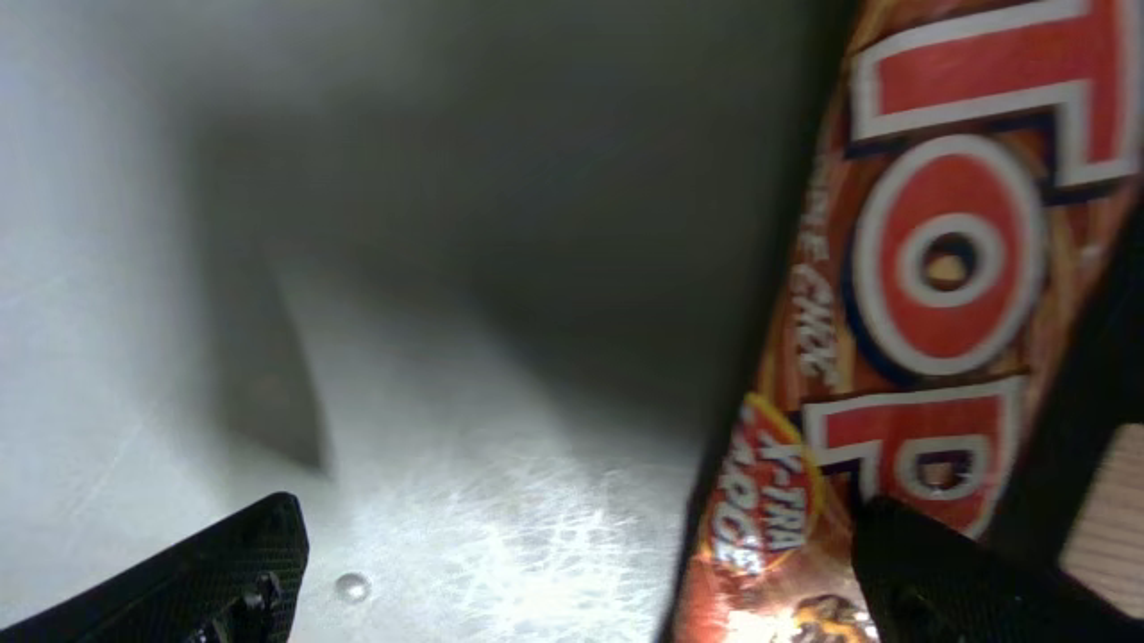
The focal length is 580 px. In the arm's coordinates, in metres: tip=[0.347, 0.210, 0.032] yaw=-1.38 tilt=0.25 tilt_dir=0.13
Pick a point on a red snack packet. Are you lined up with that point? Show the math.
Red snack packet: pixel (971, 197)
Going straight down, the gripper lands at: (570, 489)
Error right in the image ≈ 0.052 m
Error up in the image ≈ 0.054 m
Image right, in the arm's axes = (cos(yaw), sin(yaw)) = (cos(-1.38), sin(-1.38)) = (0.190, -0.982)
Image up, in the arm's axes = (-sin(yaw), cos(yaw)) = (0.982, 0.190)
Move = error right · image right + error up · image up = 0.052 · (0.190, -0.982) + 0.054 · (0.982, 0.190) = (0.063, -0.041) m
Target = tip + move = (0.347, 0.210) + (0.063, -0.041) = (0.410, 0.169) m
Length of the move = √(0.063² + (-0.041)²) = 0.075 m
Lined up (within 0.02 m)? 0.075 ≥ 0.02, so no
